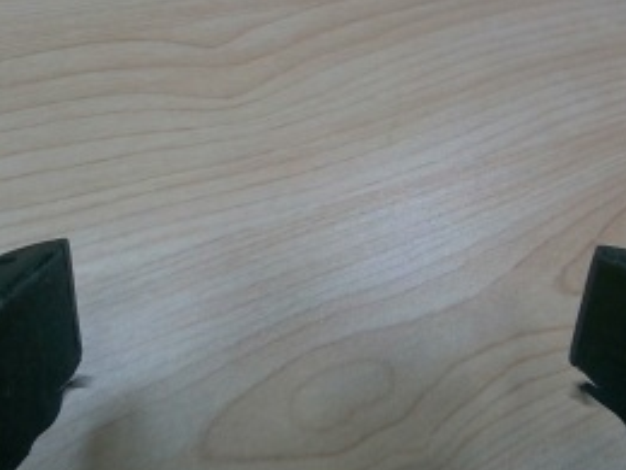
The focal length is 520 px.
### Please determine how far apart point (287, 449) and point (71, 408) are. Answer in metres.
0.045 metres

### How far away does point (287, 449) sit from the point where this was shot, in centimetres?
10.4 centimetres

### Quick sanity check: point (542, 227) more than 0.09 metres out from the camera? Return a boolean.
true

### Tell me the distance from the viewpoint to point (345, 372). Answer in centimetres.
11.6 centimetres

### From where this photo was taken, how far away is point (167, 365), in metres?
0.110 metres

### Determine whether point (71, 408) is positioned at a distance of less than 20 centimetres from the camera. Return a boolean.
true

